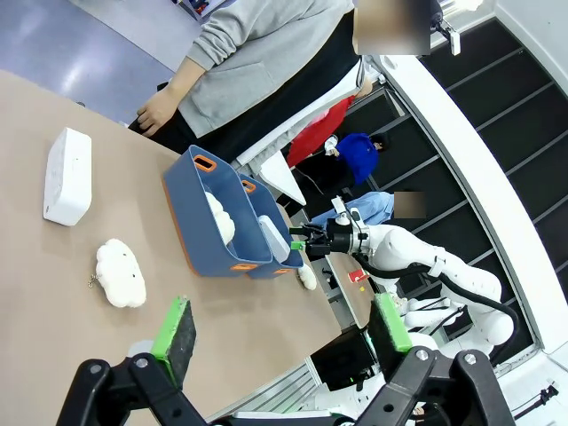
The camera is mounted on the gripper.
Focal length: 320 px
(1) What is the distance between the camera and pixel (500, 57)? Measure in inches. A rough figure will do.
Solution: 128 inches
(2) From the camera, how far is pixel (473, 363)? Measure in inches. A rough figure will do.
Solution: 3 inches
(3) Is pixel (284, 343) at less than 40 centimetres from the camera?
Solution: nope
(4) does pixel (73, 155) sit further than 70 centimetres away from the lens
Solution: nope
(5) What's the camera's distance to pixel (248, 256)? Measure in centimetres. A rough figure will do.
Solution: 77 centimetres
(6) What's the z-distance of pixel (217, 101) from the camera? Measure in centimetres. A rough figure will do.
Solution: 88 centimetres
